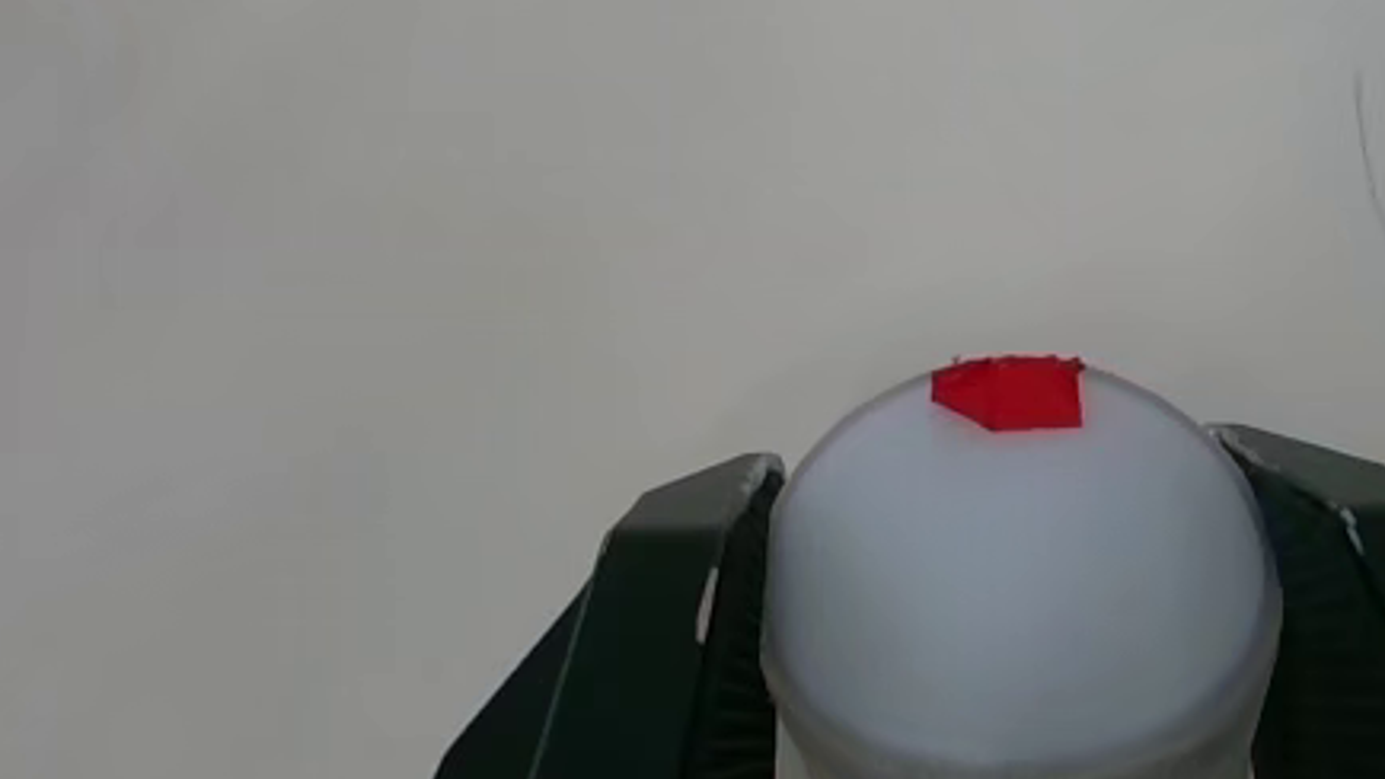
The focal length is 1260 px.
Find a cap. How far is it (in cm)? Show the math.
Position in the image: (1019, 563)
Opposite edges: (767, 621), (1272, 667)
Size in pixels = √((1272 - 767)² + (667 - 621)²) = 507 px
Real size ≈ 3.3 cm
Depth = focal length × real size / size in pixels = 1260 × 3.3 / 507 = 8.2 cm
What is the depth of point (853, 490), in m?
0.085
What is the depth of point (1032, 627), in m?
0.075
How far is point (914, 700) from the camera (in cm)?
7.6
